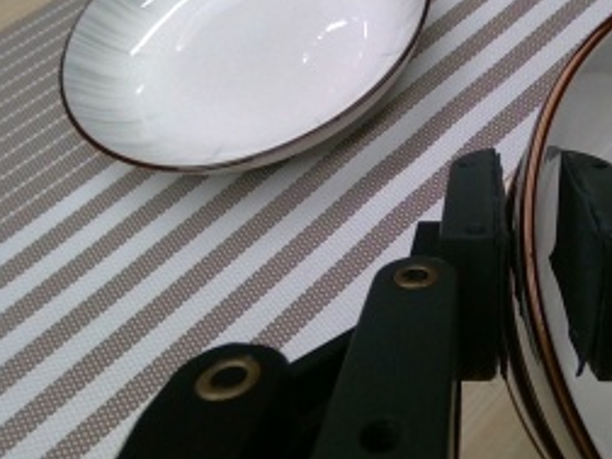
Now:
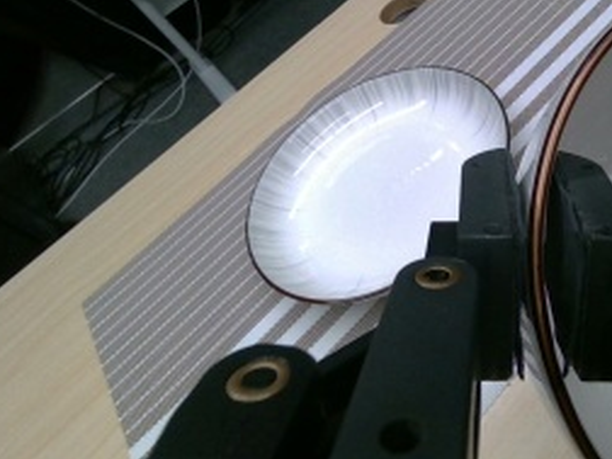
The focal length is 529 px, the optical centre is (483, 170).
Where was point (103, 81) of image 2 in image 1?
out of view
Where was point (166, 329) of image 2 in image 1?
out of view
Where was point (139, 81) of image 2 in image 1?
out of view
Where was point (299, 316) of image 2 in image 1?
[136, 186]
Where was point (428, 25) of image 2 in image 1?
out of view
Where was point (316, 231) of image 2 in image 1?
[167, 84]
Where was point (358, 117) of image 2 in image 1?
out of view
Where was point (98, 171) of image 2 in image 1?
out of view
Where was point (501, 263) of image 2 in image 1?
on the gripper
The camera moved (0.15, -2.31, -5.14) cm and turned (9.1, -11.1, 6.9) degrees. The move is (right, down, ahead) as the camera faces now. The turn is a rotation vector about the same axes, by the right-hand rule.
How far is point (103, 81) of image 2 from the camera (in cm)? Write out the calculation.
Match in image 1: out of view, so can't triangulate
Depth ≈ 197.7 cm
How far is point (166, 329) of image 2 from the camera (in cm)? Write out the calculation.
Match in image 1: out of view, so can't triangulate
Depth ≈ 35.1 cm
